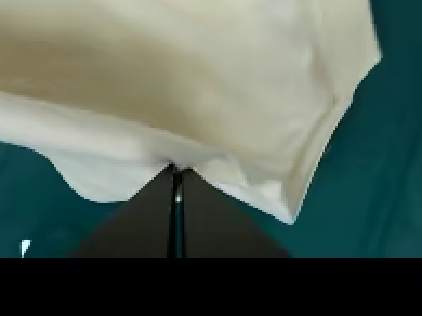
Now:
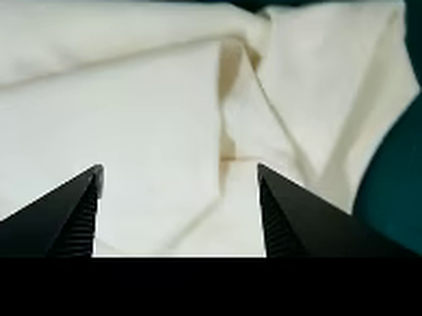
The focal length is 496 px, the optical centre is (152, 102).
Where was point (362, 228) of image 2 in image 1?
on the gripper
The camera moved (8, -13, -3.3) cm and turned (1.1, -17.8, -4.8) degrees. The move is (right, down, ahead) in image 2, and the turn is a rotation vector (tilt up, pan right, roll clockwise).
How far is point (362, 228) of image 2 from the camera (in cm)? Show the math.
Match in image 1: it moves with the camera, so can't triangulate
Depth by eye ≈ 11.6 cm
